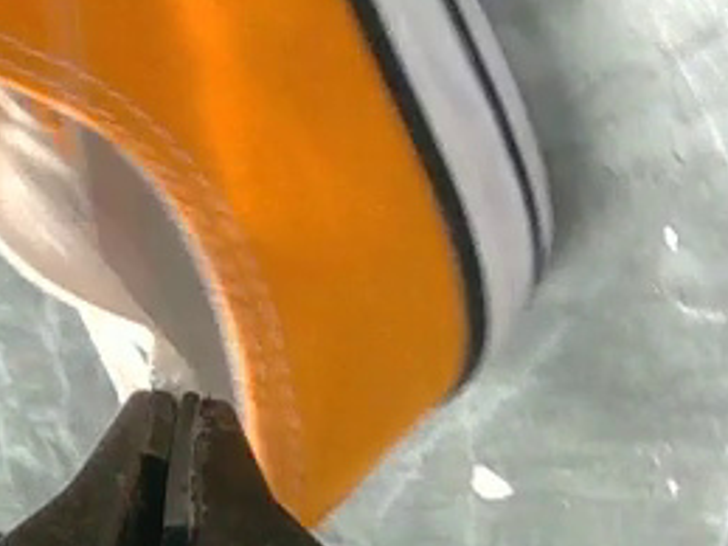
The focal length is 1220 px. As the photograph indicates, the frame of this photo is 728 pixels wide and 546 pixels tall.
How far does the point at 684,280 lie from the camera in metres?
0.203

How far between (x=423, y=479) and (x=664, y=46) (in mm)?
129

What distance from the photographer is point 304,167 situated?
0.560ft

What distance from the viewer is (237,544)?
0.095 meters

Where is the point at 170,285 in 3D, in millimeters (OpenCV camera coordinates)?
(-29, 2, 176)

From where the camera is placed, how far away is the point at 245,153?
166mm

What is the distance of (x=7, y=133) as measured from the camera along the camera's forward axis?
164 mm

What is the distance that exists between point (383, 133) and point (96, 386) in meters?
0.185

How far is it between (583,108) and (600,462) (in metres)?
0.080

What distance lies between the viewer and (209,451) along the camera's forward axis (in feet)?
0.397

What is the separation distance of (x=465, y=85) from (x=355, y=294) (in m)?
0.035

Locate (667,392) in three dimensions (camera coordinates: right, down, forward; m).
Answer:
(0.052, 0.021, 0.221)

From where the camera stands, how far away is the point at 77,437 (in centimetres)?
36.3

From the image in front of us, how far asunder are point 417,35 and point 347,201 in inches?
1.02

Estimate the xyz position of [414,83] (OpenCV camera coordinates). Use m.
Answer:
(0.007, -0.027, 0.178)

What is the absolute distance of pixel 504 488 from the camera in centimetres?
26.3

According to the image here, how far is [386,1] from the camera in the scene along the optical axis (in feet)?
0.566
